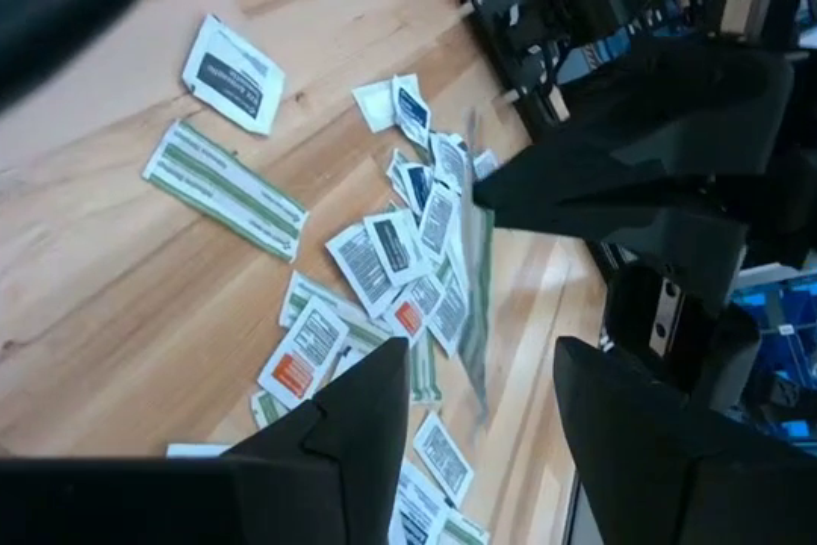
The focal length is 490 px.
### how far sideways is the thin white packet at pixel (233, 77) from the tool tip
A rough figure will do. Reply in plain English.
For the fingers to line up with the thin white packet at pixel (233, 77), the hand should shift 128 mm to the left.

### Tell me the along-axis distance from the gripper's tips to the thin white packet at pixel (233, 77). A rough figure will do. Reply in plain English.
Along where the gripper points, the separation between its tips and the thin white packet at pixel (233, 77) is 200 mm.

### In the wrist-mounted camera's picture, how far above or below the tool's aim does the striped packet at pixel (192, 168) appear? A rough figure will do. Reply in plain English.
The TCP, moving up or down in the tool frame to center on the striped packet at pixel (192, 168), needs to go 23 mm up.

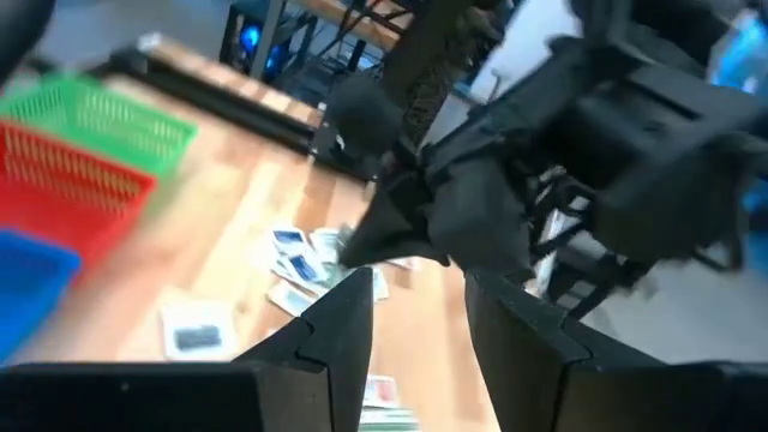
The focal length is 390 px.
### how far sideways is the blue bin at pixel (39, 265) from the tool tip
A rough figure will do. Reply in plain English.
For the fingers to line up with the blue bin at pixel (39, 265), the hand should shift 266 mm to the left.

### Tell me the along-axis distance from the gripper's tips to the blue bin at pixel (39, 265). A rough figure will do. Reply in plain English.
Along where the gripper points, the separation between its tips and the blue bin at pixel (39, 265) is 157 mm.

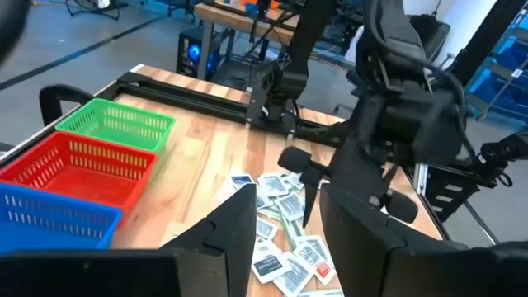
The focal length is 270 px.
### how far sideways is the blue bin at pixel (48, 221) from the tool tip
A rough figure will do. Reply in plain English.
For the fingers to line up with the blue bin at pixel (48, 221), the hand should shift 275 mm to the left.

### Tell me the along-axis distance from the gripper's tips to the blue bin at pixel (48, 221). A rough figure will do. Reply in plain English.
Along where the gripper points, the separation between its tips and the blue bin at pixel (48, 221) is 175 mm.

